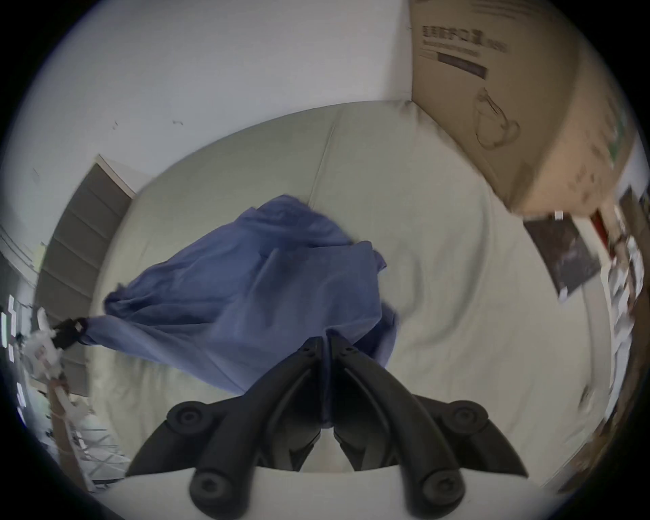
Question: So how much further back is the point at (x=404, y=113) than the point at (x=467, y=307), then? Reply in plain English.
Answer: The additional distance from the camera to the point at (x=404, y=113), beyond the point at (x=467, y=307), is 9.8 inches.

Question: Quick check: how far is the point at (x=159, y=279) from the point at (x=313, y=392)? Reply in plain English.
Answer: The estimated distance from the point at (x=313, y=392) to the point at (x=159, y=279) is 14.8 inches.

Question: is the point at (x=231, y=111) more distant from the lens than the point at (x=313, y=392)
Answer yes or no.
Answer: Yes.

